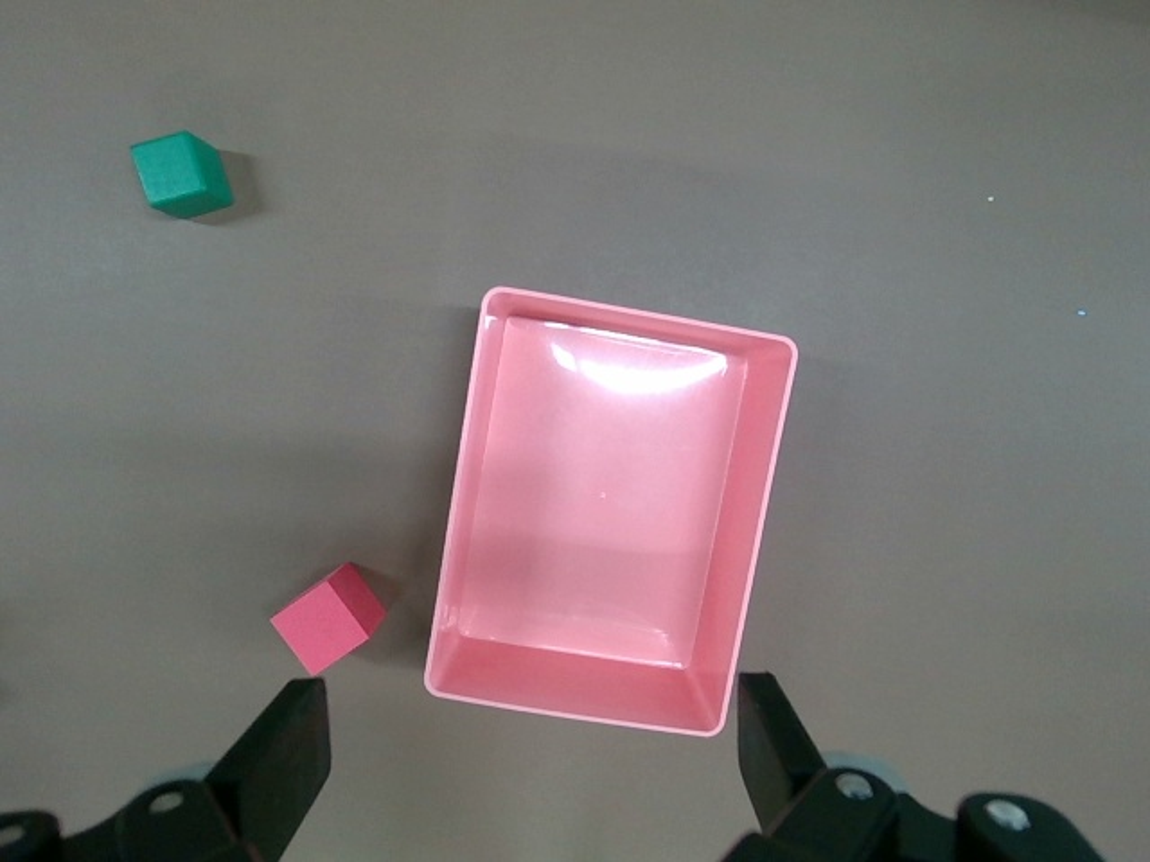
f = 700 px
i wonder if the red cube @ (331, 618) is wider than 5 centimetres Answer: Yes.
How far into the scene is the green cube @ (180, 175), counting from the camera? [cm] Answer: Roughly 55.1 centimetres.
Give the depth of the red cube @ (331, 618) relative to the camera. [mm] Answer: Close to 572 millimetres.
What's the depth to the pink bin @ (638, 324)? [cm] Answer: I'd say 55.0 centimetres.
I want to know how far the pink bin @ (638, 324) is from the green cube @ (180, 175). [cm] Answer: Approximately 38.5 centimetres.
